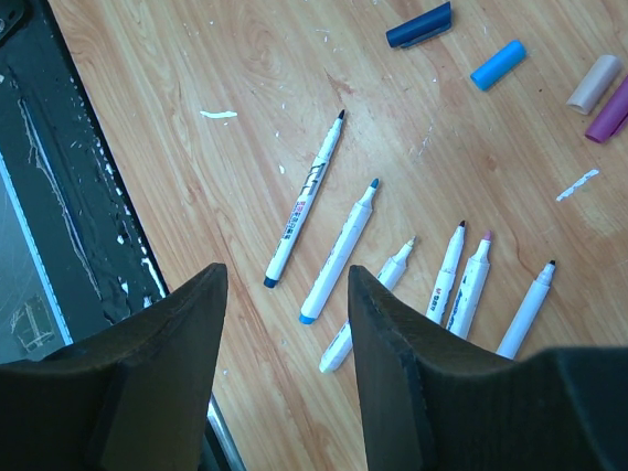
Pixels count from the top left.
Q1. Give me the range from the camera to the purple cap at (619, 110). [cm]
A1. 22.7 centimetres

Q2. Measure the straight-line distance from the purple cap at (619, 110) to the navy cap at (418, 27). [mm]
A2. 122 millimetres

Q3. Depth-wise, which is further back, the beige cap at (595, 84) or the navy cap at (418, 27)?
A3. the navy cap

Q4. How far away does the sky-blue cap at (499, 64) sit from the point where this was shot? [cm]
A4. 25.0 centimetres

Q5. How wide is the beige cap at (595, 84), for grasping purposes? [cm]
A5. 1.4 centimetres

